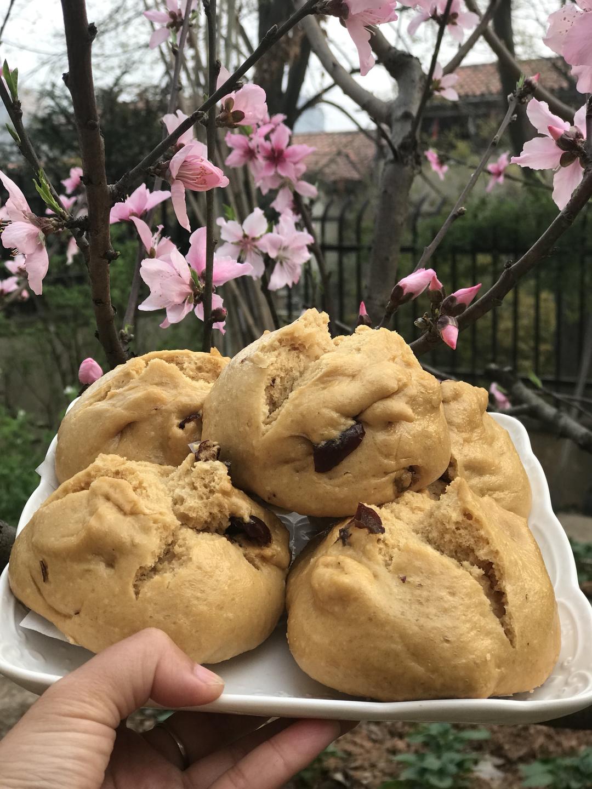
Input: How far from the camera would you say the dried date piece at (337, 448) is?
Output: approximately 30.5 cm
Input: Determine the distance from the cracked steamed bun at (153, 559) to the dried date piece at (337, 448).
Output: approximately 6.5 cm
